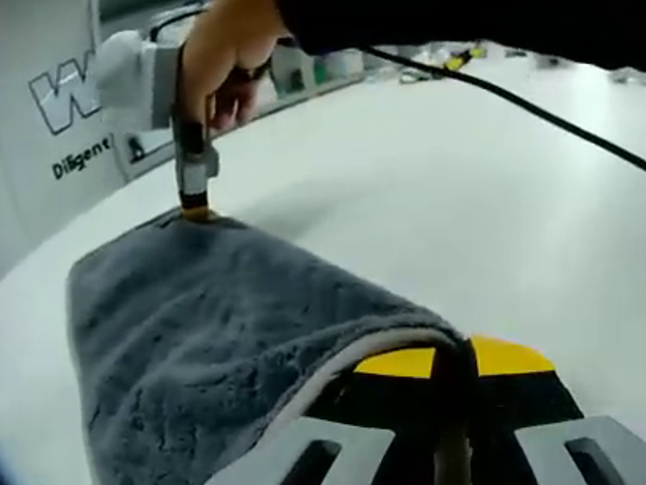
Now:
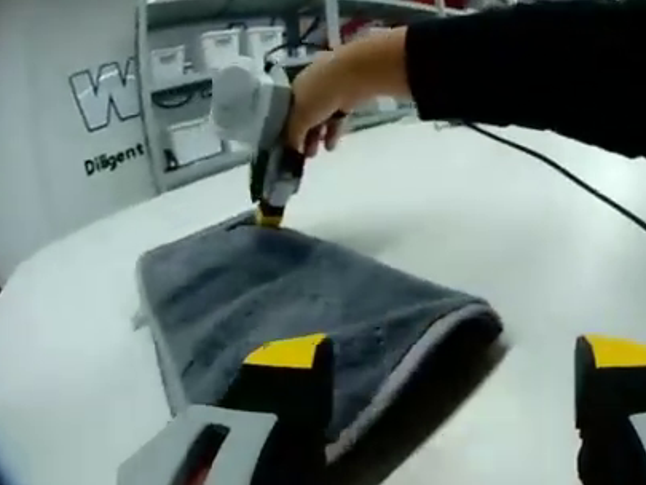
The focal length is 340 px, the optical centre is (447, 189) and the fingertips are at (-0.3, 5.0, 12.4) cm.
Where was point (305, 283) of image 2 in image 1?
[220, 291]
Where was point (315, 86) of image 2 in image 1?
[200, 42]
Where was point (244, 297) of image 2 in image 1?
[155, 316]
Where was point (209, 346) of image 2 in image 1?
[115, 387]
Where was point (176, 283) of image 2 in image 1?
[95, 300]
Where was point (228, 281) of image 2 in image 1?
[145, 295]
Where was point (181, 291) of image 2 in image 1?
[98, 311]
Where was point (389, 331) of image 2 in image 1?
[305, 359]
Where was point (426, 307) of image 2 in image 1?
[347, 324]
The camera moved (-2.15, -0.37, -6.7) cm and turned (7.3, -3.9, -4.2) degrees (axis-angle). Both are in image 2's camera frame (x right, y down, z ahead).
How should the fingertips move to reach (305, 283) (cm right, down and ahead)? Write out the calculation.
Same point in image 1: (220, 291)
Lens distortion: too large to triangulate
Estimated depth ~ 23.0 cm
Right of the camera ~ -10.5 cm
Down from the camera ~ 6.9 cm
Offset = (right, down, depth) - fingertips = (-10.5, 6.9, 23.0) - (-0.3, 5.0, 12.4) = (-10.2, 1.9, 10.6) cm
Would the fingertips close on that exact spot? no
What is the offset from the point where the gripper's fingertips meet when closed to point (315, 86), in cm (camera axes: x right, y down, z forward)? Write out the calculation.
Same point in image 1: (200, 42)
Lens distortion: too large to triangulate
Estimated depth ~ 26.2 cm
Right of the camera ~ -11.1 cm
Down from the camera ~ -8.7 cm
Offset = (right, down, depth) - fingertips = (-11.1, -8.7, 26.2) - (-0.3, 5.0, 12.4) = (-10.8, -13.7, 13.8) cm
Would the fingertips close on that exact spot? no
